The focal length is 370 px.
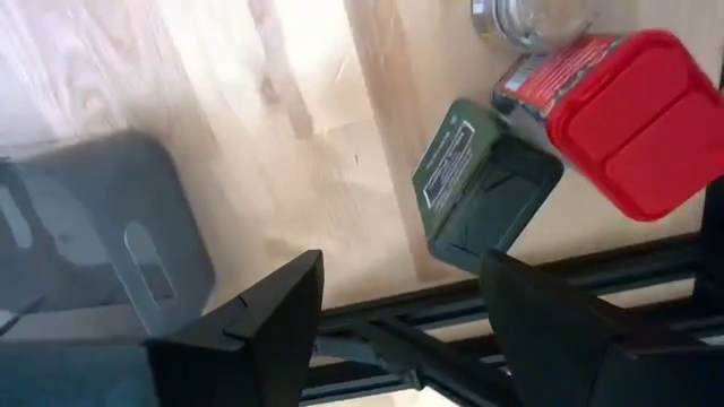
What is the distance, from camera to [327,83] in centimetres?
20.1

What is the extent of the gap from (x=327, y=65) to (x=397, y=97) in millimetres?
42

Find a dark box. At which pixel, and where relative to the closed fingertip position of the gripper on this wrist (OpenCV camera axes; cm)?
(481, 185), offset (3.5, -2.7, 3.1)

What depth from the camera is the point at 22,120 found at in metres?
0.21

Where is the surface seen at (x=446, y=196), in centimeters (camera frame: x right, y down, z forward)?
(3.5, -0.5, 15.9)

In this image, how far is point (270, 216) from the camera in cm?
23.8

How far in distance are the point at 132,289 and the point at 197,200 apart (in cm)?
7.0

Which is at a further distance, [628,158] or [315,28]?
[315,28]

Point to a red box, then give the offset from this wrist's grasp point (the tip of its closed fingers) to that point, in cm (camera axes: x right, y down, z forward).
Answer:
(634, 124), offset (8.2, -4.7, 1.5)

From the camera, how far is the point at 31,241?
0.25 m

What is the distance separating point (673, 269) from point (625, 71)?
0.570 ft

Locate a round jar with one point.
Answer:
[532, 17]

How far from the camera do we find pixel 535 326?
2.98 inches

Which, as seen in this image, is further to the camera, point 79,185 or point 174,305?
point 174,305

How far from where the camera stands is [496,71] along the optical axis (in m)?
0.20

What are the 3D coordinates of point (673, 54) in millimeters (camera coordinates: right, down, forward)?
(99, -49, 116)

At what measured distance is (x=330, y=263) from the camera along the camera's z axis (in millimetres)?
253

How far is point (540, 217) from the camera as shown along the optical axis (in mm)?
235

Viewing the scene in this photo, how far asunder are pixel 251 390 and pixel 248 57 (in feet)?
0.59

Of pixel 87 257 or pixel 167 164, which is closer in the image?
pixel 167 164
